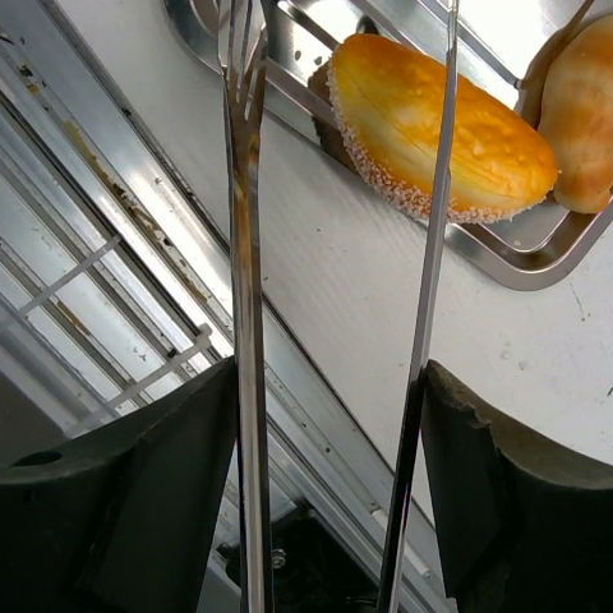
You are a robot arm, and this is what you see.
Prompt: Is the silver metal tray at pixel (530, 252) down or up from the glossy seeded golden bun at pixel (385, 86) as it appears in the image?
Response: Down

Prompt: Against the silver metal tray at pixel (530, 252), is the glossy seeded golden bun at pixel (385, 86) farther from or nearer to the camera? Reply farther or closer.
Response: Closer

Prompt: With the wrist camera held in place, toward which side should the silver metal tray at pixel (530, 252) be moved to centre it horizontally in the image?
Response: Left

